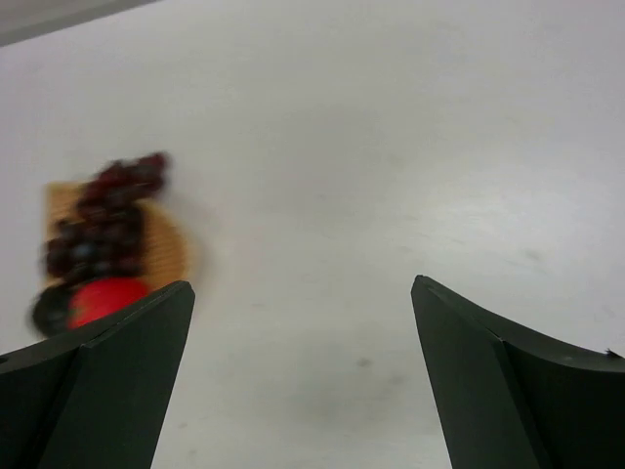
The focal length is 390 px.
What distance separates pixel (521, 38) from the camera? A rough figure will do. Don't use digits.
thirty-four centimetres
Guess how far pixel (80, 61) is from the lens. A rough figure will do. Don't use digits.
forty-eight centimetres
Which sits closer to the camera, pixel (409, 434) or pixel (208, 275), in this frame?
pixel (409, 434)
